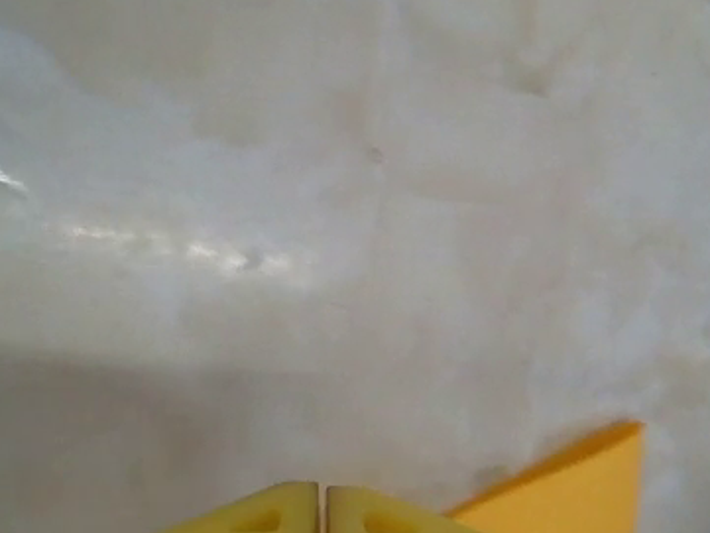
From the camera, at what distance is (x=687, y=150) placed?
0.526 feet

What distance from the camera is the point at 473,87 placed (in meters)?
0.118

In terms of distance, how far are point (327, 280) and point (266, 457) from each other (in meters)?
0.026

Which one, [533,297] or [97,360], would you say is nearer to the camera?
[97,360]

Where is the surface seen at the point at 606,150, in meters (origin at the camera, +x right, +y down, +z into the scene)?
(0.046, -0.021, 0.143)

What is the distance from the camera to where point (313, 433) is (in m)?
0.111

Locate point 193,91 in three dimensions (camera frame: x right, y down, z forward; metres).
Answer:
(-0.019, -0.020, 0.089)

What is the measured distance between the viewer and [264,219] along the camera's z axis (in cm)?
9.9

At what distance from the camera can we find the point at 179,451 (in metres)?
0.097

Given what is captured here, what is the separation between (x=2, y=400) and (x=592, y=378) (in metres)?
0.111

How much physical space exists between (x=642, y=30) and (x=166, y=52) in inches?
3.76

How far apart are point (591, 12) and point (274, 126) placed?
0.067 m

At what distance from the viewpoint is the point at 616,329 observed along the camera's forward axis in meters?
0.156

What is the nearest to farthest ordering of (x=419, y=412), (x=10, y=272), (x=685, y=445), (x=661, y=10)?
(x=10, y=272)
(x=419, y=412)
(x=661, y=10)
(x=685, y=445)

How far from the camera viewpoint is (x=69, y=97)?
0.264 feet

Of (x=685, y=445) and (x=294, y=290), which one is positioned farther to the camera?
(x=685, y=445)

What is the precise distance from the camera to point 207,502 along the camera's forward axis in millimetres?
101

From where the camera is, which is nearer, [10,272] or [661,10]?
[10,272]

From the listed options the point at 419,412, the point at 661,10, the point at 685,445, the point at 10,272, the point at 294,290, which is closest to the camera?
the point at 10,272

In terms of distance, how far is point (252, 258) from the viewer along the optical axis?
0.099m

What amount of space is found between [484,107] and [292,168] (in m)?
0.037

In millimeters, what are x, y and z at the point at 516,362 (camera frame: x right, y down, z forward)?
(28, 17, 137)
